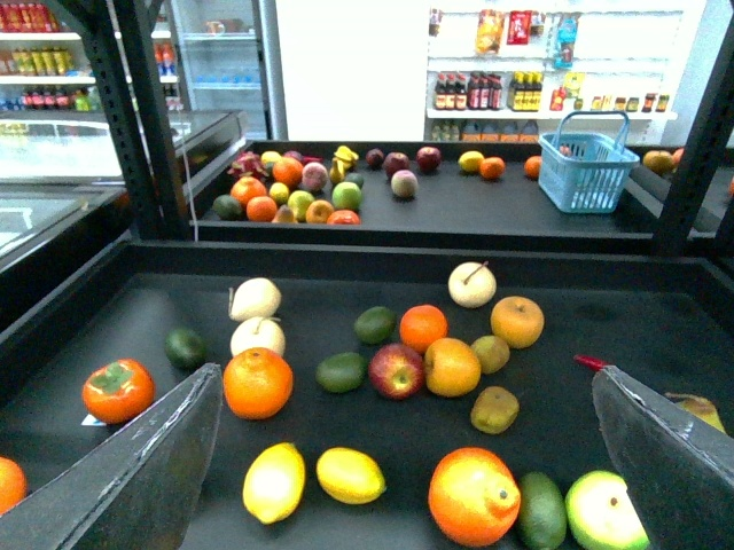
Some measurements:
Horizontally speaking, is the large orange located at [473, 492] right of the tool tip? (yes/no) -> Yes.
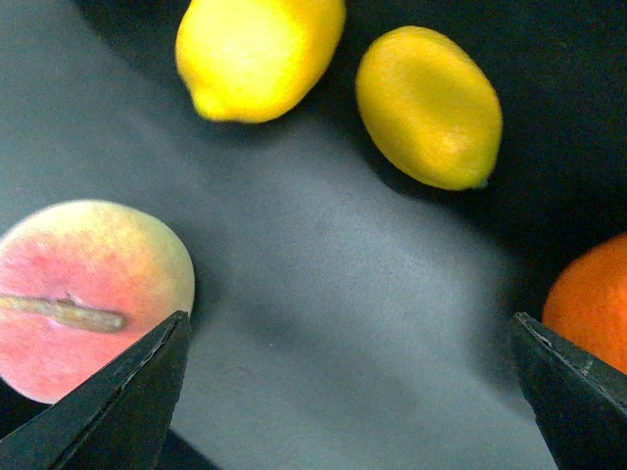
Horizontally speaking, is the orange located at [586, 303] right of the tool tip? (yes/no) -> Yes.
